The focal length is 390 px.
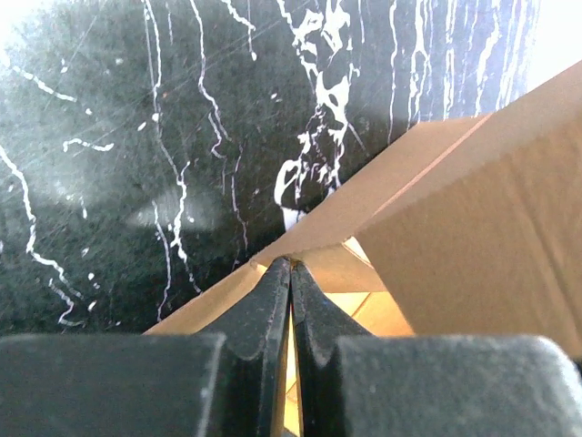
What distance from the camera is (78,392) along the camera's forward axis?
0.031m

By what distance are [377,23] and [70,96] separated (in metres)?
0.166

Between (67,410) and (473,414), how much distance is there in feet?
0.101

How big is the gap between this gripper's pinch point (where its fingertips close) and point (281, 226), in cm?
3.2

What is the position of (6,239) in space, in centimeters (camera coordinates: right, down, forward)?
(-7.0, 0.5, 9.6)

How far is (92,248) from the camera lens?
113 millimetres

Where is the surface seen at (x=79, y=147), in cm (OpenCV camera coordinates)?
(-5.6, -1.9, 10.5)

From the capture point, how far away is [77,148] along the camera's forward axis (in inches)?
4.13

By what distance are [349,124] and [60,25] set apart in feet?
0.461

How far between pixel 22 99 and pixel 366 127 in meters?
0.167

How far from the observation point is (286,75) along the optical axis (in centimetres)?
16.2

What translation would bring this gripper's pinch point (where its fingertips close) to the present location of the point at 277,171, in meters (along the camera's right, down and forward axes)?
(-0.005, -0.039, 0.020)

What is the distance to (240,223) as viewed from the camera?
0.158 meters

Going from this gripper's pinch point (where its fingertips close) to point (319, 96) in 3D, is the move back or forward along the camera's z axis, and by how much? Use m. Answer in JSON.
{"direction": "forward", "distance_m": 0.032}

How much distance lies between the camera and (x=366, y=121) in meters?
0.218

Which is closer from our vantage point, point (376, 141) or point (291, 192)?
point (291, 192)

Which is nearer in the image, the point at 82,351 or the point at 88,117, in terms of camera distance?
the point at 82,351

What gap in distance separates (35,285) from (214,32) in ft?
0.309

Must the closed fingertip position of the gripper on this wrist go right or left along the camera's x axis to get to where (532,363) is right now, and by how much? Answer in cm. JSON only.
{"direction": "right", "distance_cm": 2.0}

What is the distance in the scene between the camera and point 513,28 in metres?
0.430

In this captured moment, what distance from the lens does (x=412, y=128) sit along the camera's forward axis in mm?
260

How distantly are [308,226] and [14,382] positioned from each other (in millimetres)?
141

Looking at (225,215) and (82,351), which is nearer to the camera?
(82,351)

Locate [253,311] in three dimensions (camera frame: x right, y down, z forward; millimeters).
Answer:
(-9, 22, 93)

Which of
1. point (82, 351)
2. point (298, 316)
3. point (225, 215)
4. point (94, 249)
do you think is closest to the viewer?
point (82, 351)

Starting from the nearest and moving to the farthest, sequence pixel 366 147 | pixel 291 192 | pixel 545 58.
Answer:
pixel 291 192 < pixel 366 147 < pixel 545 58

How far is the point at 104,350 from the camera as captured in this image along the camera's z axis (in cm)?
3.3
